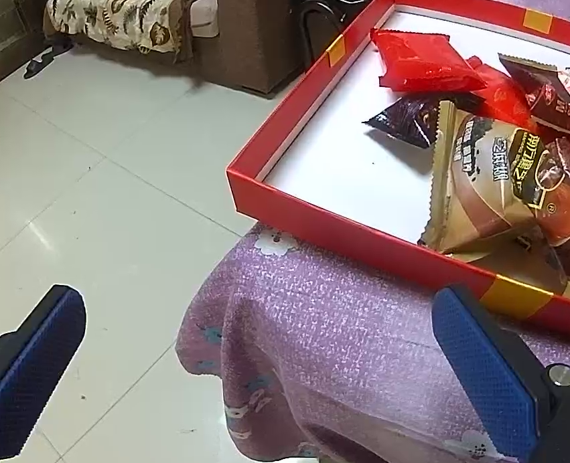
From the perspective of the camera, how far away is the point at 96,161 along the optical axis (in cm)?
143.8

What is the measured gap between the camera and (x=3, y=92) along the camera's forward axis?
78.74 inches

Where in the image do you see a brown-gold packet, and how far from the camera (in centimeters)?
[486, 191], 14.8 centimeters

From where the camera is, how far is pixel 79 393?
2.931 feet

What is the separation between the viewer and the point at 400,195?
7.74 inches

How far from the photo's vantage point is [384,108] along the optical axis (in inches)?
9.31

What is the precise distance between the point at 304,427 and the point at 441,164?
0.16 metres

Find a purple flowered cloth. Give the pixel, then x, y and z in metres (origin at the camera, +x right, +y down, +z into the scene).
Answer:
(345, 358), at (0.025, 0.052, 0.163)

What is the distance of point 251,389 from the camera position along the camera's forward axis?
26.9 cm

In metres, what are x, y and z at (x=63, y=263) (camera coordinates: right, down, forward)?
(-0.681, 0.119, 1.157)

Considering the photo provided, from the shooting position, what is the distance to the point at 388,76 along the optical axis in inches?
7.98

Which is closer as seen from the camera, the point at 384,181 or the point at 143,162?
the point at 384,181

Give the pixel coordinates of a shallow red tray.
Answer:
(299, 191)

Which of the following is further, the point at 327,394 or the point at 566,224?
the point at 327,394

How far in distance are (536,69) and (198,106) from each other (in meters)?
1.49

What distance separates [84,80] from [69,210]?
0.95 metres

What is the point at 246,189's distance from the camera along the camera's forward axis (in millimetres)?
177

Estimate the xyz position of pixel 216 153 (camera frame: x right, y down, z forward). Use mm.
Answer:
(-234, -263, 1371)

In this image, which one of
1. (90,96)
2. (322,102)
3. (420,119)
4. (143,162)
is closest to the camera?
(420,119)

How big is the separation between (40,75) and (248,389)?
8.107ft
